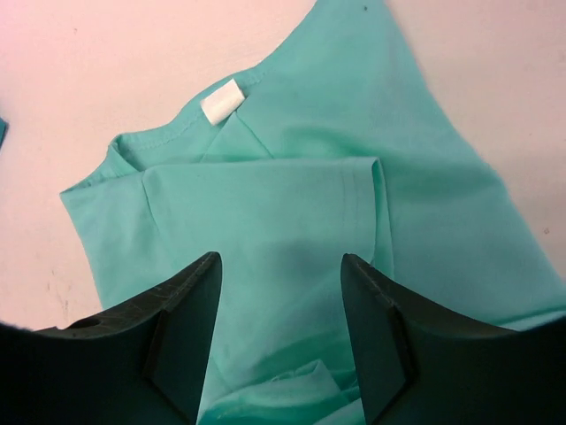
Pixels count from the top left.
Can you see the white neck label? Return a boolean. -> true
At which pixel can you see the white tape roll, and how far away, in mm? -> not in this picture
